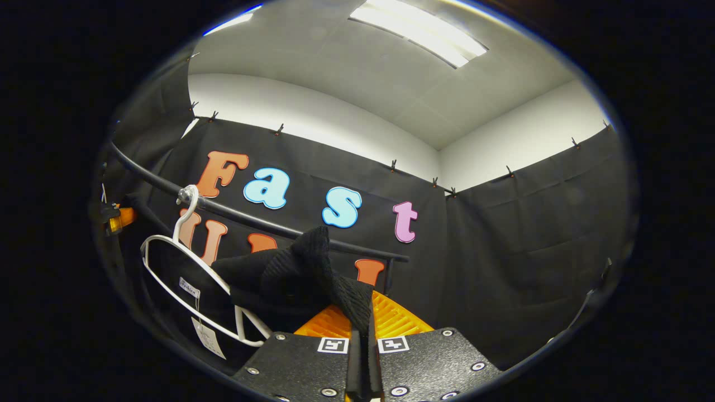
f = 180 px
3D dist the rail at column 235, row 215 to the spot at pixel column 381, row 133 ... 2.21 m
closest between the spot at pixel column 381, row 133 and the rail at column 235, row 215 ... The rail at column 235, row 215
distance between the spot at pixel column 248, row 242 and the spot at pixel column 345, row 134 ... 1.62 m
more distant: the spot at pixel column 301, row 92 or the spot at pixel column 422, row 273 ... The spot at pixel column 301, row 92
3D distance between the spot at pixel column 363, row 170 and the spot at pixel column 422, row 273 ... 0.84 m
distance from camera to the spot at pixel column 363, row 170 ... 1.13 m
